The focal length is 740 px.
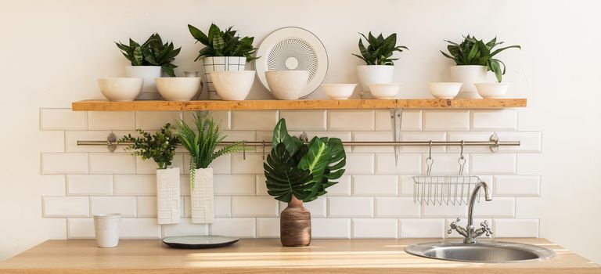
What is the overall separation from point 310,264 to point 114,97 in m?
0.98

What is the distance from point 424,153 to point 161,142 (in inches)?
42.1

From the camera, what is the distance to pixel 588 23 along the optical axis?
3043 millimetres

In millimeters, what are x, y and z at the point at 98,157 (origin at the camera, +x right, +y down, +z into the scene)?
(-830, 85, 3041)

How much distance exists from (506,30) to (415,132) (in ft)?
1.84

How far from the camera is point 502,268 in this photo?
2.47m

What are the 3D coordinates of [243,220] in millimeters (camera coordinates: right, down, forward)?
(-233, 342, 3039)

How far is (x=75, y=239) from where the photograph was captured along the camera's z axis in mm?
3039

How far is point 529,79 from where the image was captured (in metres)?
3.05

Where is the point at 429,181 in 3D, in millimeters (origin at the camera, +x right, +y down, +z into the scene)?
(530, 182, 3053)

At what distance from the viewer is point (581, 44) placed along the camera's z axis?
305 centimetres

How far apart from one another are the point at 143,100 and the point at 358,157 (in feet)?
2.95

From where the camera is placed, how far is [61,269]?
8.16ft

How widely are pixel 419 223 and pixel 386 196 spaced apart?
0.59 ft

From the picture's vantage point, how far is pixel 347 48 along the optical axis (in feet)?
9.95

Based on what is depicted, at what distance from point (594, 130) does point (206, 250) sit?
1.65 metres

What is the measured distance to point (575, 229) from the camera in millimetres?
3086

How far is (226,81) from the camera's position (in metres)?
2.77
